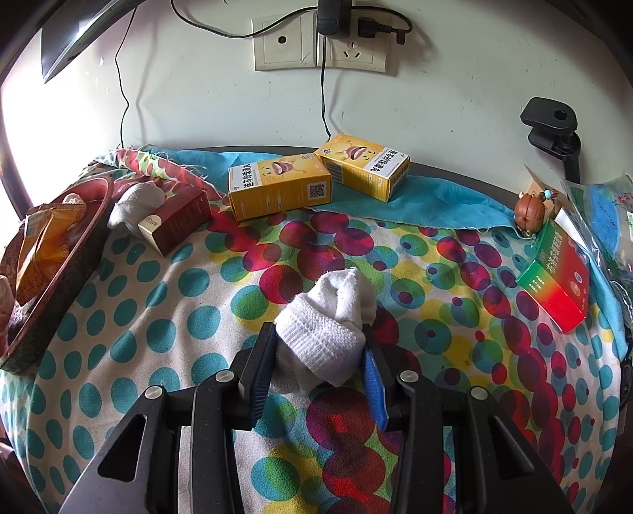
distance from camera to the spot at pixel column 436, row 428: 5.1 cm.
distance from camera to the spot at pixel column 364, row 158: 21.3 cm.
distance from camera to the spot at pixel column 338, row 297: 11.3 cm.
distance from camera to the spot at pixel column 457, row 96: 20.7 cm.
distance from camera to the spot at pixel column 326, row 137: 30.2 cm.
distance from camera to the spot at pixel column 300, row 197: 20.1 cm.
